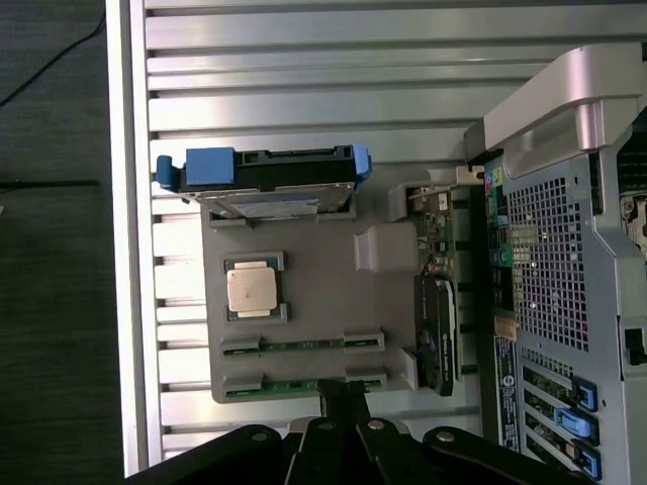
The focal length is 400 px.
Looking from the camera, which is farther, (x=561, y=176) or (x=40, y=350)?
(x=40, y=350)

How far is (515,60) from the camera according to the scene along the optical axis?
0.389 m

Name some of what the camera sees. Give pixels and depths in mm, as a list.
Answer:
- ram [289, 385]: 359 mm
- open computer case [552, 253]: 272 mm
- grey tray [324, 293]: 369 mm

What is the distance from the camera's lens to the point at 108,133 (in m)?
1.218

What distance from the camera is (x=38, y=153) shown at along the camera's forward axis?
1.214m

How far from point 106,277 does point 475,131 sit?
46.09 inches

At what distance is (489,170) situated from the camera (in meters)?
0.357

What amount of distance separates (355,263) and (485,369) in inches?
6.14

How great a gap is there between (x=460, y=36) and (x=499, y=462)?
40.5 cm

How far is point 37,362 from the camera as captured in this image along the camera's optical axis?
1184 millimetres

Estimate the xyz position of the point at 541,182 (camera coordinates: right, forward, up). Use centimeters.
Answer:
(15.5, 28.0, 4.6)

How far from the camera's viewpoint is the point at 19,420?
1.180 metres

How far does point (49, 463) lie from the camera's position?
3.857 ft

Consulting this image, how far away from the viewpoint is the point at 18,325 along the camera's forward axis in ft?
3.898

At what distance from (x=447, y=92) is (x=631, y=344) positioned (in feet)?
0.888

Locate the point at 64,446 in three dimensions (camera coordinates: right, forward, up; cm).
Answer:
(-77.3, 117.6, -59.5)

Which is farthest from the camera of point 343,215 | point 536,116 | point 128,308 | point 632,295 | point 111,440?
point 111,440

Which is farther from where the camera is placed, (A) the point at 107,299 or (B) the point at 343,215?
(A) the point at 107,299
